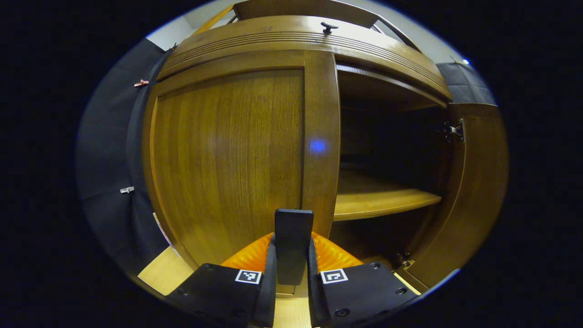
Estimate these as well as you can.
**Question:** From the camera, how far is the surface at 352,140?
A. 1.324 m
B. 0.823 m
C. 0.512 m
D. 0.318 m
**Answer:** C

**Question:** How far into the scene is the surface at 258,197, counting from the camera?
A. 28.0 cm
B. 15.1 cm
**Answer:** B

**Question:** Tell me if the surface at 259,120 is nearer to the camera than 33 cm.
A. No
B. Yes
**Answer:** B

